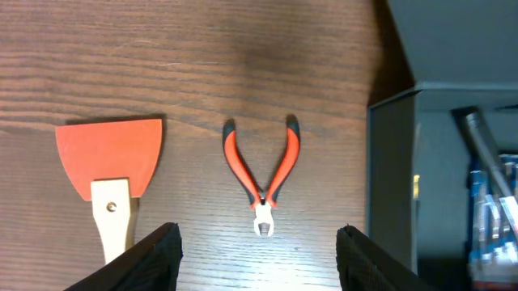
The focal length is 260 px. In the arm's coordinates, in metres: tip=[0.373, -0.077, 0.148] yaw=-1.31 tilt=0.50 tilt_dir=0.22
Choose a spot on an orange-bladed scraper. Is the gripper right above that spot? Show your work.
Orange-bladed scraper: pixel (110, 149)
Where the gripper would land: (256, 189)
Offset right in the picture ≈ -0.136 m
Offset up in the picture ≈ 0.035 m
Picture right, in the arm's axes = (cos(yaw), sin(yaw)) = (cos(-1.31), sin(-1.31)) = (0.258, -0.966)
Picture up, in the arm's axes = (-sin(yaw), cos(yaw)) = (0.966, 0.258)
Move = offset right · picture right + offset up · picture up = -0.136 · (0.258, -0.966) + 0.035 · (0.966, 0.258) = (-0.001, 0.140) m
Goal = tip + move = (0.373, -0.077) + (-0.001, 0.140) = (0.372, 0.063) m
Length of the move = √((-0.001)² + 0.140²) = 0.140 m
Lined up (within 0.02 m)? 0.140 ≥ 0.02, so no
